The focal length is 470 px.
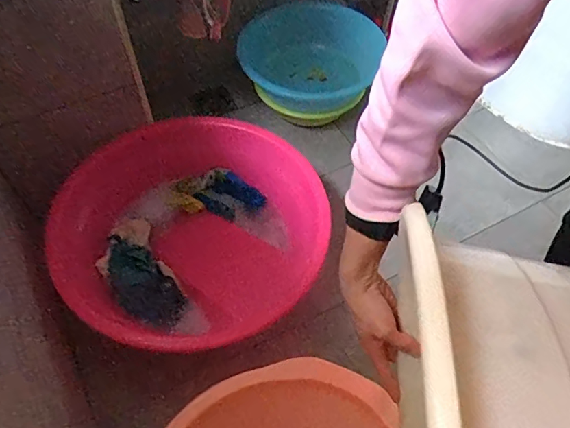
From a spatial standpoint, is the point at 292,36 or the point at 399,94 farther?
the point at 292,36

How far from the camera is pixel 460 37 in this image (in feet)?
1.074

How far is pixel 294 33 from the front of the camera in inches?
45.72

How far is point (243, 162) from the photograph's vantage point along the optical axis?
3.207 ft

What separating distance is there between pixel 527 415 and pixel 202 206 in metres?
0.817

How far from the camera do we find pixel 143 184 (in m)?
0.963

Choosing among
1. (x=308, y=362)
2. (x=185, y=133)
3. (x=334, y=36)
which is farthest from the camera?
(x=334, y=36)

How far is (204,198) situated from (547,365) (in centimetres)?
81.9

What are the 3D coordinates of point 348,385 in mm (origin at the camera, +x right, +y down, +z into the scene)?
(90, 244, 669)

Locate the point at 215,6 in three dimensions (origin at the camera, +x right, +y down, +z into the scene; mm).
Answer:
(-134, -399, 907)

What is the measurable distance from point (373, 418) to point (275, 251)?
0.399m

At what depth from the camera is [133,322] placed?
822 mm

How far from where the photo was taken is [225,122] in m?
0.944

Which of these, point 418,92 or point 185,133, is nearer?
point 418,92

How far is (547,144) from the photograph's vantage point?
1164 mm

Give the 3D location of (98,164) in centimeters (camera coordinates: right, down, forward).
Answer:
(-35.8, -9.6, 90.6)

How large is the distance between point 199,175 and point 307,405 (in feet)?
1.720

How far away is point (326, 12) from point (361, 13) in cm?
12.1

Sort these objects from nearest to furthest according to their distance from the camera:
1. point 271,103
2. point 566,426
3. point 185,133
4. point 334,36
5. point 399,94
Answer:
point 566,426 < point 399,94 < point 185,133 < point 271,103 < point 334,36

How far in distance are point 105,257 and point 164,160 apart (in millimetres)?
225

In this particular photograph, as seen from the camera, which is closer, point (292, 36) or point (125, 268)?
point (125, 268)

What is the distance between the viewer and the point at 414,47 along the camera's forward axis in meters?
0.342

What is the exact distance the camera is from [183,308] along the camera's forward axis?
87.1 centimetres
